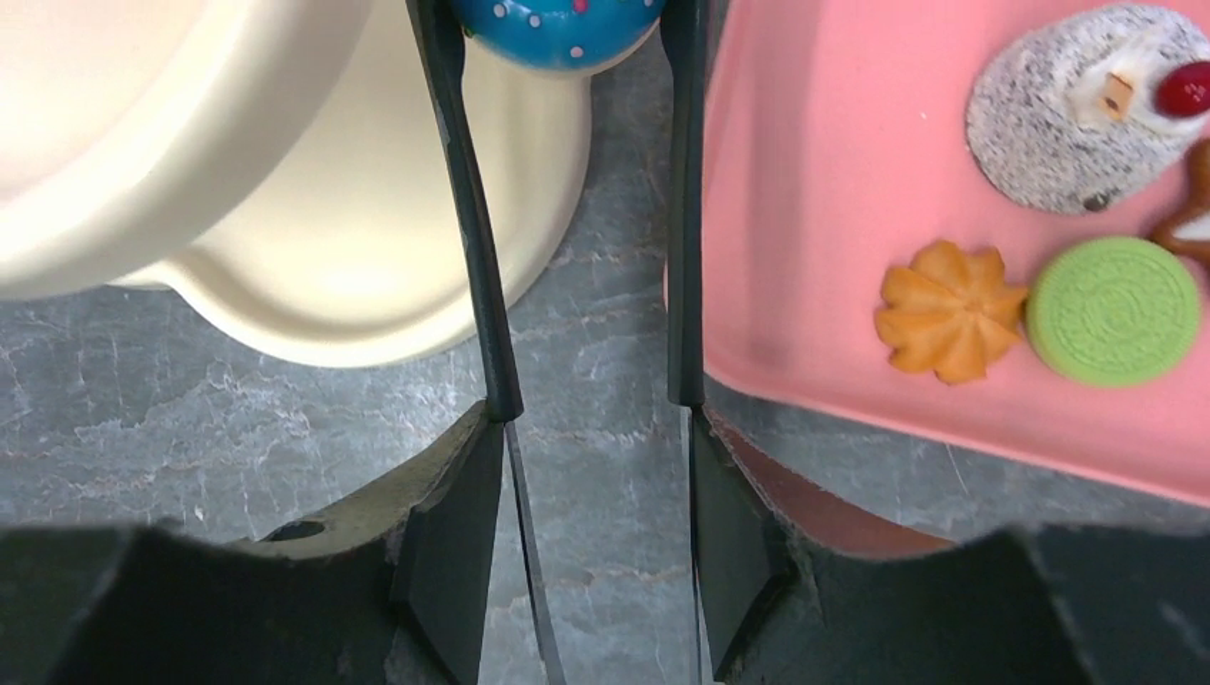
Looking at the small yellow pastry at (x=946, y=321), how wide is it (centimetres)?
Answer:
Somewhere near 3.9 cm.
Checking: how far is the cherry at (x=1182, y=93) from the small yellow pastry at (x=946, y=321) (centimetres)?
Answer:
approx 7.4 cm
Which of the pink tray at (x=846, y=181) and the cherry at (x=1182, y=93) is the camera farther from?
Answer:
The pink tray is farther.
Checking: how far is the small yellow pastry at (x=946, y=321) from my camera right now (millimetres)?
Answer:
180 mm.
